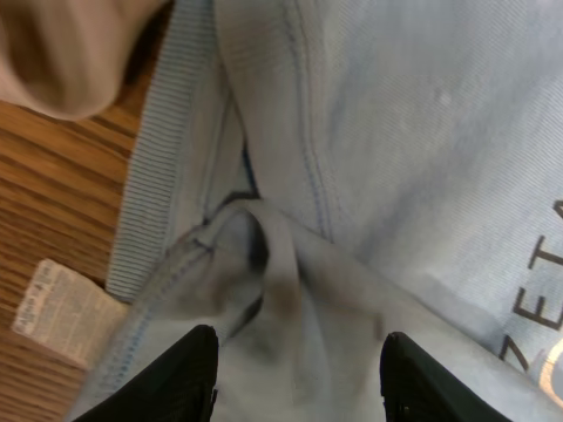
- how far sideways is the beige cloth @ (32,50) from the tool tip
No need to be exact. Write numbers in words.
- Six centimetres left.
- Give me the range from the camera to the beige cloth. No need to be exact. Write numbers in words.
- Eight centimetres.
